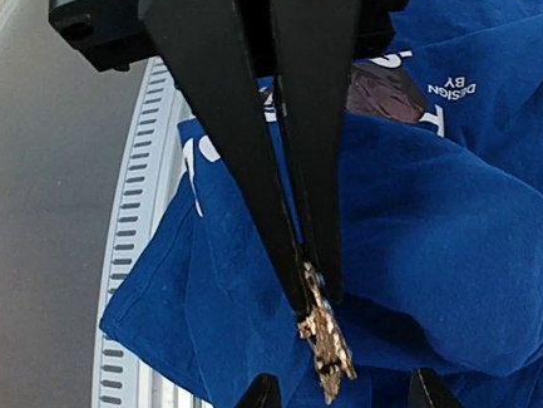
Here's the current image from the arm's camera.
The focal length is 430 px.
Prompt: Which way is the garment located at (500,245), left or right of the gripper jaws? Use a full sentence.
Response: To bring the tool in line with the garment located at (500,245), nudge it right.

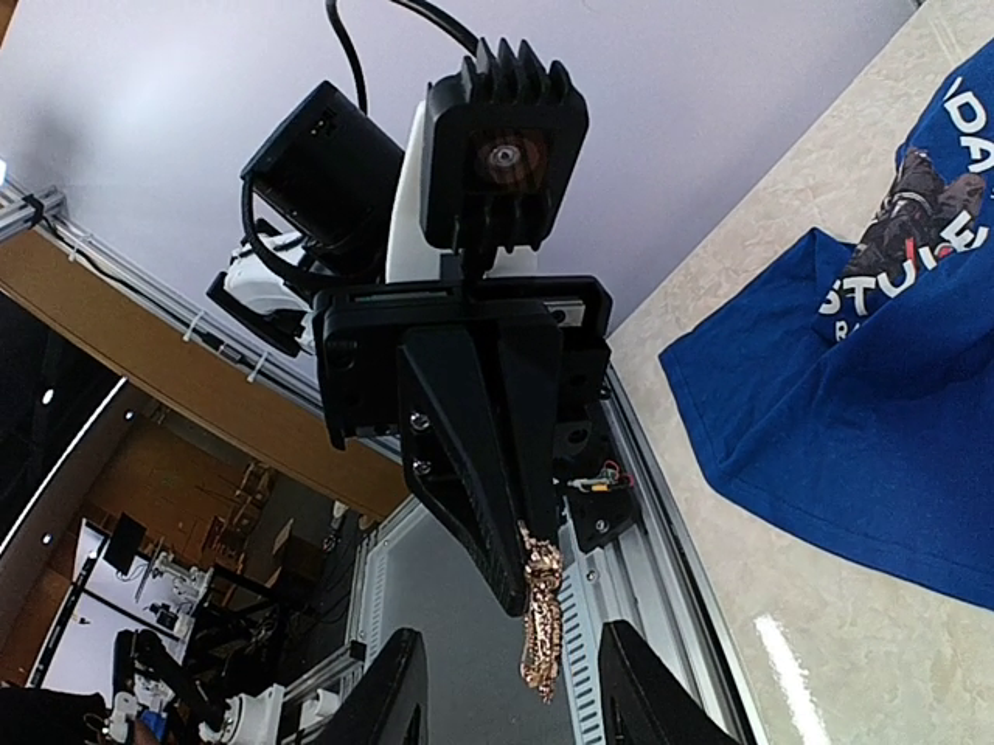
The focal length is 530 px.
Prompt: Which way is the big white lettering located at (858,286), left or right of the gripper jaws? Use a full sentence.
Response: To bring the tool in line with the big white lettering located at (858,286), nudge it right.

